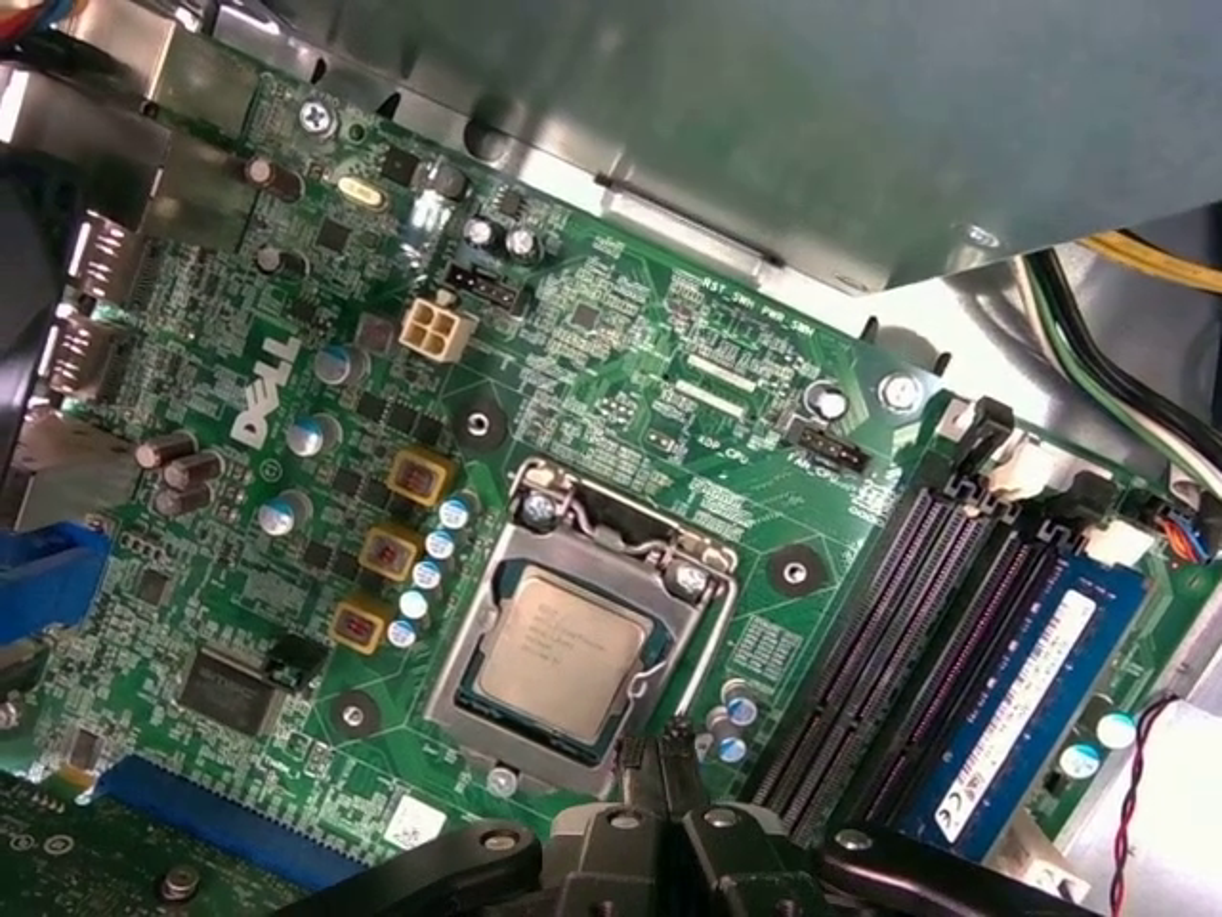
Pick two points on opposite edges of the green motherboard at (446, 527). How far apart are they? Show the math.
True span ≈ 15.8 cm
Endpoints: (306, 835), (589, 216)
Span in the image = √((589 - 306)² + (835 - 216)²) = 681 px
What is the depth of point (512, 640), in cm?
16.3
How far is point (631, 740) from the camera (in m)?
0.17
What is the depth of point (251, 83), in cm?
15.3
